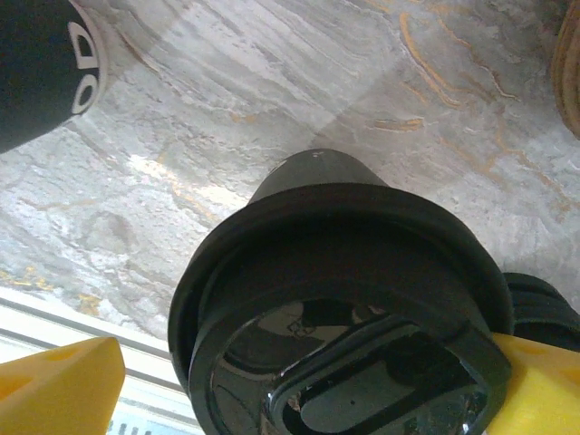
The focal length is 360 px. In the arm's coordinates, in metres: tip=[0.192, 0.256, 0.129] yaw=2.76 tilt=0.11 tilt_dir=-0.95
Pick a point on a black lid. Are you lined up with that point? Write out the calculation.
Black lid: pixel (335, 300)
Going straight down, the gripper lands at: (295, 351)
Error right in the picture ≈ 0.010 m
Error up in the picture ≈ 0.022 m
Picture right, in the arm's axes = (cos(yaw), sin(yaw)) = (cos(2.76), sin(2.76)) = (-0.928, 0.372)
Picture up, in the arm's axes = (-sin(yaw), cos(yaw)) = (-0.372, -0.928)
Move = error right × picture right + error up × picture up = 0.010 × (-0.928, 0.372) + 0.022 × (-0.372, -0.928) = (-0.017, -0.017) m
Target = tip + move = (0.192, 0.256) + (-0.017, -0.017) = (0.175, 0.239) m
Length of the move = √((-0.017)² + (-0.017)²) = 0.024 m
Lined up (within 0.02 m)? 0.024 ≥ 0.02, so no
